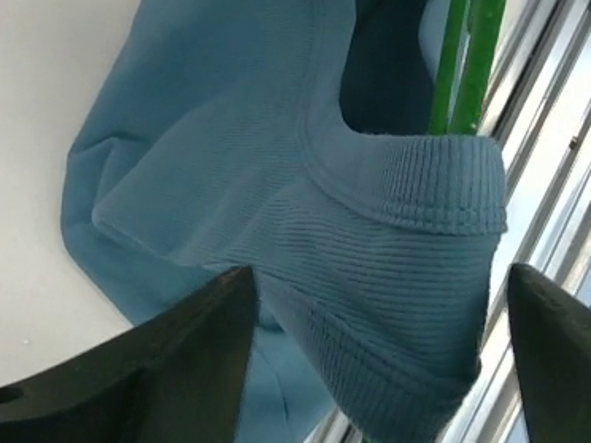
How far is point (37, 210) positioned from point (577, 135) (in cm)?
32.8

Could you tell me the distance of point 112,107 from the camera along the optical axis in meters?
0.320

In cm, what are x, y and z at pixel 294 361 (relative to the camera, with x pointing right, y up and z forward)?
(0.0, -7.5, 33.9)

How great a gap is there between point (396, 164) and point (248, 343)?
0.054 m

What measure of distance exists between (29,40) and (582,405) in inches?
13.47

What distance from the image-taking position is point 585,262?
385 mm

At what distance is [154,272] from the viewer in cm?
33.9

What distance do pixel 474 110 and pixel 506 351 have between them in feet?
0.971

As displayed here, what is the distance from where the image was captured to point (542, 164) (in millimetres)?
380

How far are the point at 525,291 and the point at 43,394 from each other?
0.298 feet

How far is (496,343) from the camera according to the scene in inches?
15.15

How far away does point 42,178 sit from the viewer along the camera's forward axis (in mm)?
355

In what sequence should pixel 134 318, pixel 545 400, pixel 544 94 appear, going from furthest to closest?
pixel 544 94
pixel 134 318
pixel 545 400

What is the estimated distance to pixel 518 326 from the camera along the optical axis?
13.1 centimetres

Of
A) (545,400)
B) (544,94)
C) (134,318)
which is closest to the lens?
(545,400)

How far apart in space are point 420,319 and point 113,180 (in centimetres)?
22.9

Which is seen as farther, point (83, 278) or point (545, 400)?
point (83, 278)

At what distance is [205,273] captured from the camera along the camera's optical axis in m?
0.334

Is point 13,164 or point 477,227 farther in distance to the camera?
point 13,164

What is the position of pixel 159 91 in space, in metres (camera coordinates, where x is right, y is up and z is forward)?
(-0.063, 0.061, 0.298)

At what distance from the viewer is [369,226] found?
132 millimetres

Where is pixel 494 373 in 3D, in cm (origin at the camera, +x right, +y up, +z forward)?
(12.7, -9.7, 38.6)

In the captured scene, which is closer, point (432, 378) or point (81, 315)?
point (432, 378)
